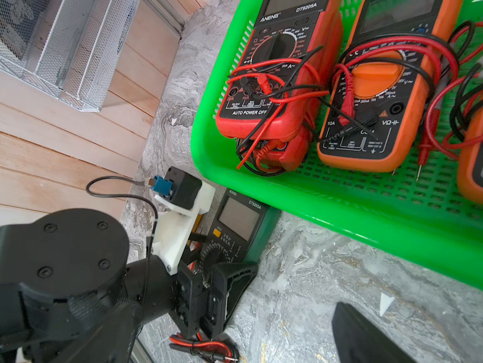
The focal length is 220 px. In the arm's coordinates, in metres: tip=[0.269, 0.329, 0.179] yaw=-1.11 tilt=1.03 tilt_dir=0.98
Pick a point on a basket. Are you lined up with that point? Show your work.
Basket: at (374, 226)
Spot straight below the gripper: (343, 301)
Offset right in the picture ≈ 0.051 m
Offset up in the picture ≈ 0.042 m
Picture right, in the arm's axes = (cos(yaw), sin(yaw)) = (cos(-1.11), sin(-1.11)) = (0.445, -0.896)
Picture up, in the arm's axes = (-sin(yaw), cos(yaw)) = (0.896, 0.445)
Move = offset right × picture right + offset up × picture up = 0.051 × (0.445, -0.896) + 0.042 × (0.896, 0.445) = (0.060, -0.027) m
New position = tip + move = (0.269, 0.329) + (0.060, -0.027) = (0.329, 0.302) m
Distance to move = √(0.060² + (-0.027)²) = 0.066 m
Lined up (within 0.02 m)? 0.066 ≥ 0.02, so no
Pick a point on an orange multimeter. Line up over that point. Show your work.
Orange multimeter: at (357, 145)
Spot straight below the gripper: (343, 301)
Offset right in the picture ≈ 0.046 m
Offset up in the picture ≈ 0.121 m
Picture right, in the arm's axes = (cos(yaw), sin(yaw)) = (cos(-1.11), sin(-1.11)) = (0.445, -0.896)
Picture up, in the arm's axes = (-sin(yaw), cos(yaw)) = (0.896, 0.445)
Move = offset right × picture right + offset up × picture up = 0.046 × (0.445, -0.896) + 0.121 × (0.896, 0.445) = (0.129, 0.013) m
New position = tip + move = (0.269, 0.329) + (0.129, 0.013) = (0.398, 0.342) m
Distance to move = √(0.129² + 0.013²) = 0.130 m
Lined up before the move (within 0.02 m)? 0.130 ≥ 0.02, so no
